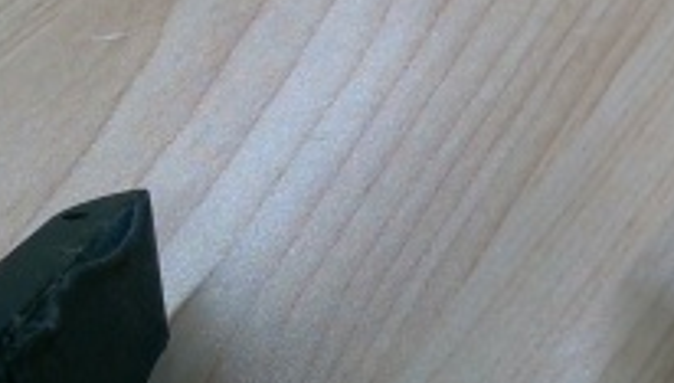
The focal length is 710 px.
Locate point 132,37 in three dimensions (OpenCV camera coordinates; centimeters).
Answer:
(-3.6, -2.7, 13.0)

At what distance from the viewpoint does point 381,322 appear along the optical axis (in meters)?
0.102

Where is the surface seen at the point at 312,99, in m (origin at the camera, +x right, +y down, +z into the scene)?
(-0.004, -0.015, 0.122)

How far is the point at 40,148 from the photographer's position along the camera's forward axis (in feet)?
0.395

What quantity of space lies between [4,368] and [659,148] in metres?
0.098

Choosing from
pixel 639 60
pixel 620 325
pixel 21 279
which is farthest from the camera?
pixel 639 60

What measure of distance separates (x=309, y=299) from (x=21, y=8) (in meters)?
0.078

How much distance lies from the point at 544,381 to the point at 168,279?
0.187 ft

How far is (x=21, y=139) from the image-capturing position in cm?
12.2

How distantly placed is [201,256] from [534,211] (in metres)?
0.052

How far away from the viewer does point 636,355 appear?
0.097 m

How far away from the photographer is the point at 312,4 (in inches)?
5.18

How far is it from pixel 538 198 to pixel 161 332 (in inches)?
2.36

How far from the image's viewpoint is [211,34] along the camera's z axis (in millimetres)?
130

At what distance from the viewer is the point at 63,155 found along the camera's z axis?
120 millimetres

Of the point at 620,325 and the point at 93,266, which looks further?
the point at 620,325

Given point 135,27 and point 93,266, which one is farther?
point 135,27

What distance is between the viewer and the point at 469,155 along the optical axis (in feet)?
0.375

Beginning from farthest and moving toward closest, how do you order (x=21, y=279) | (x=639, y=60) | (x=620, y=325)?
(x=639, y=60), (x=620, y=325), (x=21, y=279)

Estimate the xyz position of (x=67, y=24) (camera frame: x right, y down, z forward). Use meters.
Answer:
(-0.048, -0.029, 0.133)

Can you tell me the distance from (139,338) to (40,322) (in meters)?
0.021

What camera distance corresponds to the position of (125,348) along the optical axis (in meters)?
0.083

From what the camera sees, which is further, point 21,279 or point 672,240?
point 672,240
